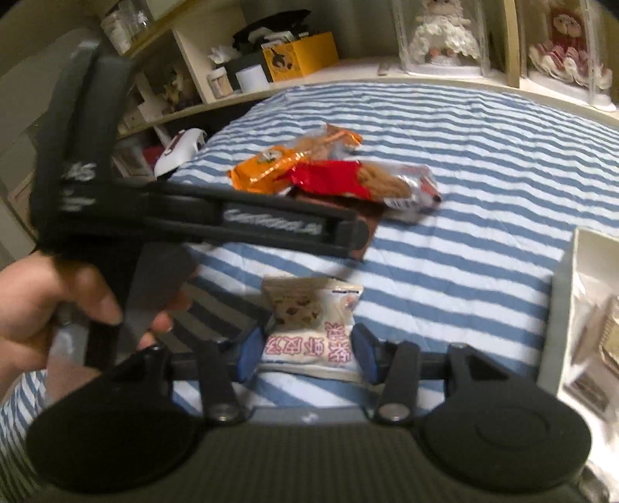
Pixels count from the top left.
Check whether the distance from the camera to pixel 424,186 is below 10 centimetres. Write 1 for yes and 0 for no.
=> 0
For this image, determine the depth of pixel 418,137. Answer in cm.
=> Estimated at 27 centimetres.
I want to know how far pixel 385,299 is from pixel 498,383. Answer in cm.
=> Best guess: 12 centimetres.
